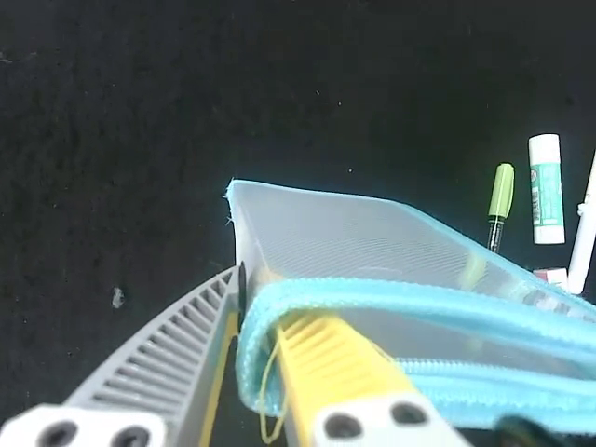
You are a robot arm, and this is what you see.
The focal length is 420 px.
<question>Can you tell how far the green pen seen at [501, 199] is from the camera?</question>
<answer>0.313 meters.</answer>
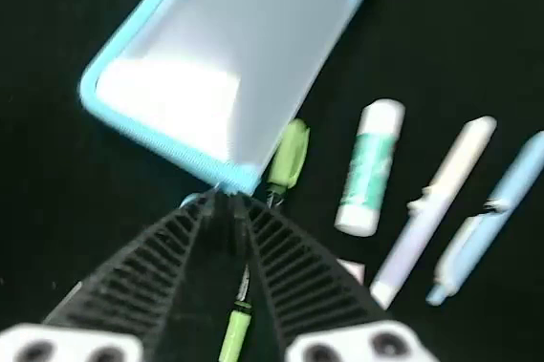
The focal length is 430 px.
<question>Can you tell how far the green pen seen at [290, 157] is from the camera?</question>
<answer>0.262 meters.</answer>
